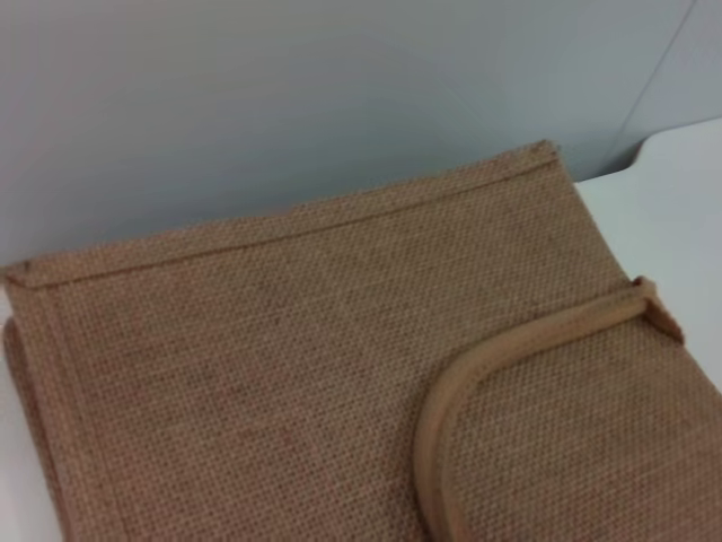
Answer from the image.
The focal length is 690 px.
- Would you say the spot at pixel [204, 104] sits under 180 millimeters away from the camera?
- No.
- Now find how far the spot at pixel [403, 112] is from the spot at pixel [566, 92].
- 111 millimeters.
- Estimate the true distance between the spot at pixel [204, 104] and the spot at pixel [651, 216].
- 269 millimeters.
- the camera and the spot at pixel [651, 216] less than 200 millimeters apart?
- No.
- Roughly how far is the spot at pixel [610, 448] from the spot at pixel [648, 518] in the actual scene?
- 27 millimeters.
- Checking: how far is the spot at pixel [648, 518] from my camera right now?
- 250 millimeters.
